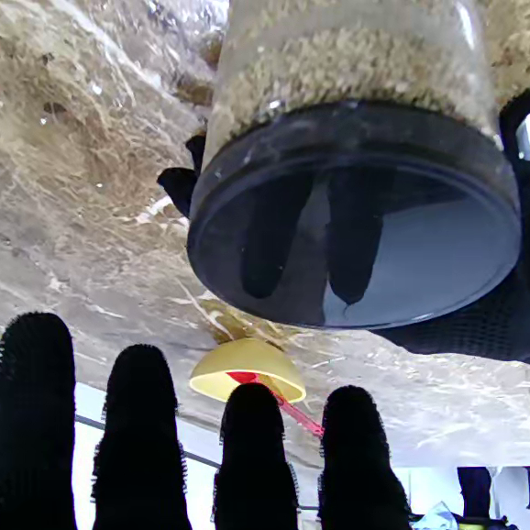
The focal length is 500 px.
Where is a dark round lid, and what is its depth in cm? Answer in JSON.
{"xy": [355, 216], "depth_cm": 11.6}
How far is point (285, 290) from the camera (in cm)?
14.2
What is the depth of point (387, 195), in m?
0.110
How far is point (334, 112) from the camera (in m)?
0.107
